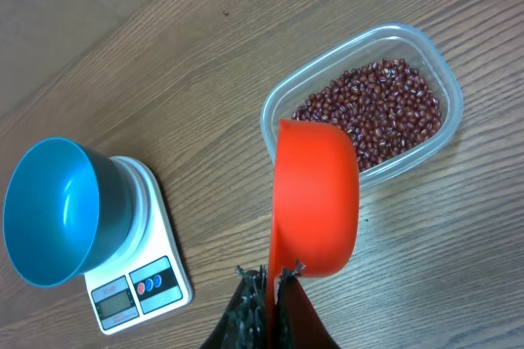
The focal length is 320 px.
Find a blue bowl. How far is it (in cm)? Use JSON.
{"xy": [68, 206], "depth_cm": 42.5}
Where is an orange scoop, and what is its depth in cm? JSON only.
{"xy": [325, 245], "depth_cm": 9.9}
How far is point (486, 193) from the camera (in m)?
0.28
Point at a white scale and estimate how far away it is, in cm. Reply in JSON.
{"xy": [138, 285], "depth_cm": 39.7}
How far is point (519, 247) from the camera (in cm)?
26.8
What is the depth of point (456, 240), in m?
0.29
